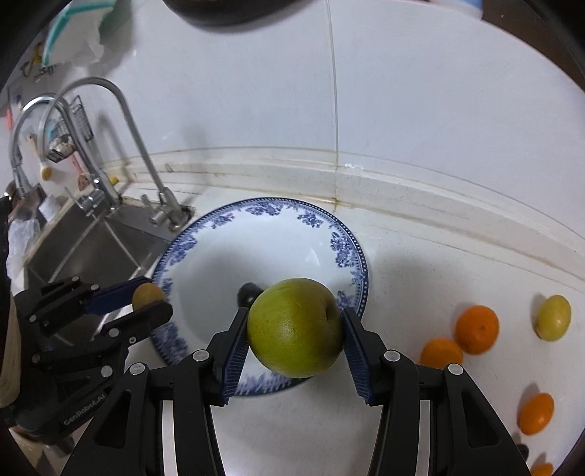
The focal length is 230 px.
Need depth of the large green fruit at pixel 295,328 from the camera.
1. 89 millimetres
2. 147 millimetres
1. 89 millimetres
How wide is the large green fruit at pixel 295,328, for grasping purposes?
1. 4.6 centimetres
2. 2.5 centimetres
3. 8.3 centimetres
1. 4.6 centimetres
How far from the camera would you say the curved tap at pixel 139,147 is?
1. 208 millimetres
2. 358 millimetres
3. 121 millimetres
1. 208 millimetres
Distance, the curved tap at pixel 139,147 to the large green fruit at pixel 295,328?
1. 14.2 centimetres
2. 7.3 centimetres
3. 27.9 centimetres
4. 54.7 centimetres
3. 27.9 centimetres
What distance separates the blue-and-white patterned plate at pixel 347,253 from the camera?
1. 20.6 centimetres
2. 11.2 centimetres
1. 20.6 centimetres
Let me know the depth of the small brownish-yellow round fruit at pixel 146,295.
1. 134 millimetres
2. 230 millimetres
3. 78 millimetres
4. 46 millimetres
1. 134 millimetres
